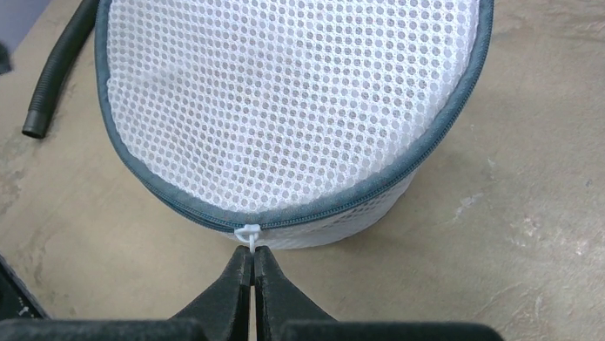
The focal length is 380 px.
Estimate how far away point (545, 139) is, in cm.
21.3
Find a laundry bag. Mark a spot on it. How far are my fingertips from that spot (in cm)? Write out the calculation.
Where the fingertips would meet: at (252, 253), depth ≈ 15.0 cm
Laundry bag: at (284, 101), depth ≈ 15.0 cm
Forward = object depth - fingertip depth = 15.0 - 15.0 = 0.0 cm
Right of the fingertips ≈ 1.2 cm
Down from the fingertips ≈ -6.0 cm
Total distance = sqrt(forward^2 + right^2 + down^2) = sqrt(0.0^2 + 1.2^2 + (-6.0)^2) = 6.1 cm
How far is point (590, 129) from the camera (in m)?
0.20
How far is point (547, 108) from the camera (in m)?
0.22
